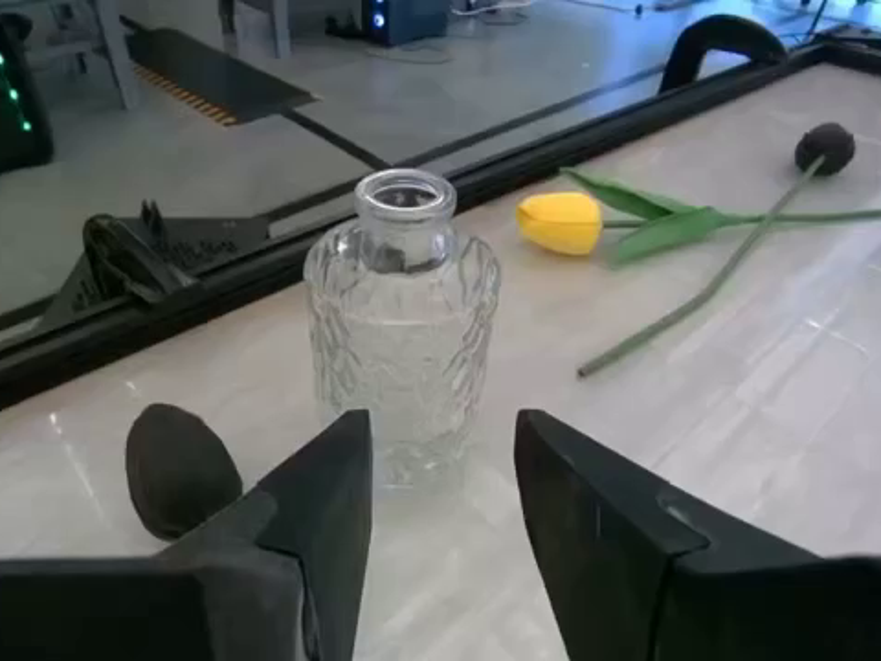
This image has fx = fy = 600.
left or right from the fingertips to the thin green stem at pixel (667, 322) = right
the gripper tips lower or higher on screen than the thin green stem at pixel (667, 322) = lower
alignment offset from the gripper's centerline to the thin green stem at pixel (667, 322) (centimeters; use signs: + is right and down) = [13.0, 4.0]
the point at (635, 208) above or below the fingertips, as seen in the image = above
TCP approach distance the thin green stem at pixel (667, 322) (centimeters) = 18.9
